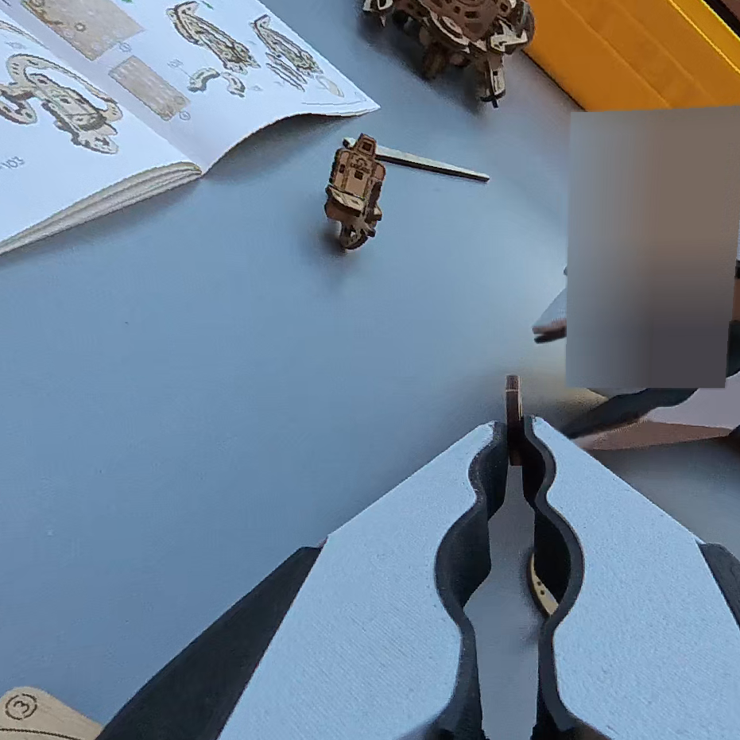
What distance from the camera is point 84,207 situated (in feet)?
0.753

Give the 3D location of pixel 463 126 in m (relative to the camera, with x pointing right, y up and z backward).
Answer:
(0.066, 0.147, -0.430)

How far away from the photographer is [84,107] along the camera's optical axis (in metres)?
0.252

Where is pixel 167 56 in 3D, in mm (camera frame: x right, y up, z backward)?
(-67, 111, -289)

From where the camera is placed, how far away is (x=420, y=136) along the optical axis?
0.389m

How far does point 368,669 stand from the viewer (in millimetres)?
73

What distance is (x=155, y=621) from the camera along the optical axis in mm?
156

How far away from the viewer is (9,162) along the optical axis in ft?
0.737

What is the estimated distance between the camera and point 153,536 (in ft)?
0.557

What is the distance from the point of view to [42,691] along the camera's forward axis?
136 millimetres

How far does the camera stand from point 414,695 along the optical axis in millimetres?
69
